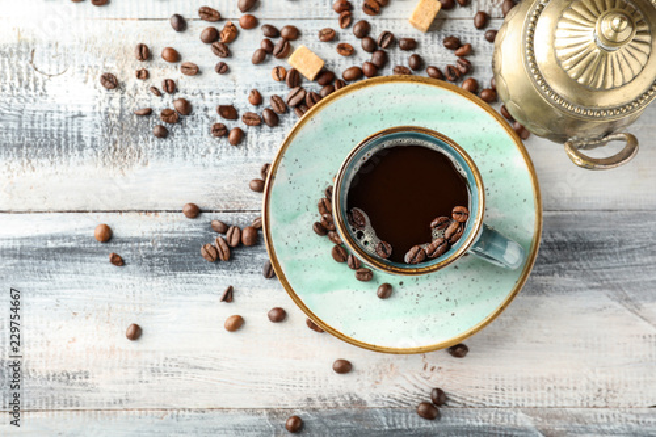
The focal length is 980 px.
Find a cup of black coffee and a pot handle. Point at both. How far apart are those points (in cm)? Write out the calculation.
Cup of black coffee: pixel (415, 205), depth ≈ 49.9 cm
Pot handle: pixel (600, 142), depth ≈ 50.0 cm
Difference in the image plane ≈ 10.0 cm
Depth difference = 50.0 - 49.9 = 0.1 cm
Straight-line distance = √(difference in the image plane² + depth difference²) = √(10.0² + 0.1²) = 10.0 cm
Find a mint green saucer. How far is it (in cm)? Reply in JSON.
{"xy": [411, 297], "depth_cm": 52.3}
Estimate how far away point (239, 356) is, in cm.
57.0
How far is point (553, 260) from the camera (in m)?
0.56
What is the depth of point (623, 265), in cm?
56.3
